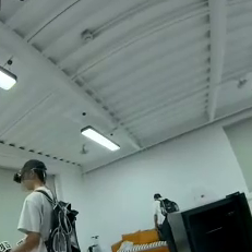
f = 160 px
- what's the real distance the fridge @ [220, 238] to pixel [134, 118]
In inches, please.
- Somewhere around 106.6 in.
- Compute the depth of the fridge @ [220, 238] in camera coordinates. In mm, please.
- 806 mm.
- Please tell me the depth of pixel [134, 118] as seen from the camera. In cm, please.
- Pixel [134, 118] sits about 334.7 cm away.
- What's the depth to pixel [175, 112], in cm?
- 357.1 cm or so.
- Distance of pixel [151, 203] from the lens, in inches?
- I'd estimate 142.7 in.
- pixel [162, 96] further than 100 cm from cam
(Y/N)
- Y.
